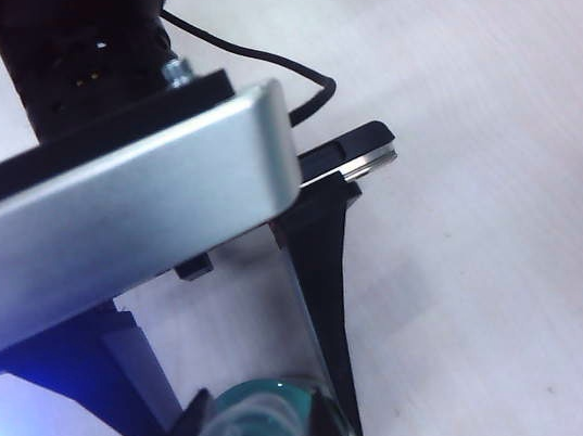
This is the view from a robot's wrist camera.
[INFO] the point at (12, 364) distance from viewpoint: 13.2 centimetres
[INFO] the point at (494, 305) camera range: 21.0 centimetres
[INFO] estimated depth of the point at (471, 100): 23.8 centimetres
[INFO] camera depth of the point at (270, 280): 23.3 centimetres
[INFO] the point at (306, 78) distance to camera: 25.9 centimetres
